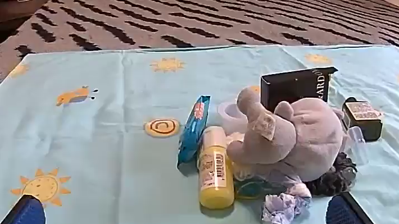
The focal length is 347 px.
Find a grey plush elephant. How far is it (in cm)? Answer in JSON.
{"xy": [292, 134], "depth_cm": 28.1}
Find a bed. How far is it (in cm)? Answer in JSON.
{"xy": [216, 7], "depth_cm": 103.4}
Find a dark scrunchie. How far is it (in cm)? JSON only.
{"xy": [337, 173], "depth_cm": 32.0}
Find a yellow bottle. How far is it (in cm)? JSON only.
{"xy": [216, 173], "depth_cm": 30.0}
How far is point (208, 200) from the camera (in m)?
0.291
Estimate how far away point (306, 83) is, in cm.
33.9
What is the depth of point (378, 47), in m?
0.713
